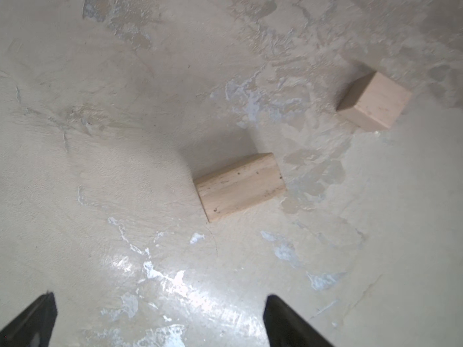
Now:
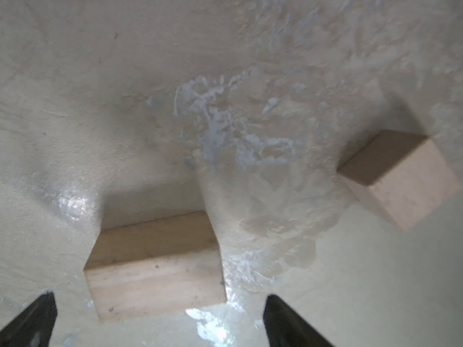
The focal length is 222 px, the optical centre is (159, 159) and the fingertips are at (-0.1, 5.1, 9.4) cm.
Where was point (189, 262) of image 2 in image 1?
[257, 167]
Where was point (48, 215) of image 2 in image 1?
[159, 176]
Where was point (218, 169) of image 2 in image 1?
[260, 125]
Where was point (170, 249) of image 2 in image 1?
[244, 162]
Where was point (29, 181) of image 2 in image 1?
[147, 156]
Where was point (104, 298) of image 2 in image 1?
[210, 202]
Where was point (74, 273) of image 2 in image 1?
[178, 216]
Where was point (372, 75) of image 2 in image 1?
[335, 53]
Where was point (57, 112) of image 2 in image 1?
[161, 112]
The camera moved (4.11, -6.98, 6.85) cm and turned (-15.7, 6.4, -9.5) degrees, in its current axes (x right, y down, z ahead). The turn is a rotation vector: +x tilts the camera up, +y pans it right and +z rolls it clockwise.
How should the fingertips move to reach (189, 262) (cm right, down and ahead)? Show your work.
Match in image 1: (257, 167)
Lens distortion: small
Without the rotation = (257, 167) rotated by (15.7, -6.4, 9.5) degrees = (233, 120)
Parallax in y = 120 - 262 = -142 px
Pixels from centre = 120 - 159 = -39 px
Depth = (focal length * move down - pixels from centre * move ahead) / parallax = (222 * (-6.98) - (-39) * 6.85) / (-142) = (-1549.56 - (-267.15)) / (-142) = -1282.41 / (-142) = 9.0 cm
Right of the camera: about 1.2 cm
Down from the camera: about 3.9 cm
Offset = (right, down, depth) - fingertips = (1.2, 3.9, 9.0) - (-0.1, 5.1, 9.4) = (1.3, -1.2, -0.4) cm
Between the fingers? maybe
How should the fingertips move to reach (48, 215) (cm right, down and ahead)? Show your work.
Match in image 1: (159, 176)
Lens distortion: small
Without the rotation = (159, 176) rotated by (15.7, -6.4, 9.5) degrees = (136, 112)
Parallax in y = 112 - 215 = -103 px
Pixels from centre = 112 - 159 = -47 px
Depth = (focal length * move down - pixels from centre * move ahead) / parallax = (222 * (-6.98) - (-47) * 6.85) / (-103) = (-1549.56 - (-321.95)) / (-103) = -1227.61 / (-103) = 11.9 cm
Right of the camera: about -6.0 cm
Down from the camera: about 2.8 cm
Offset = (right, down, depth) - fingertips = (-6.0, 2.8, 11.9) - (-0.1, 5.1, 9.4) = (-5.9, -2.3, 2.5) cm
Between the fingers? no
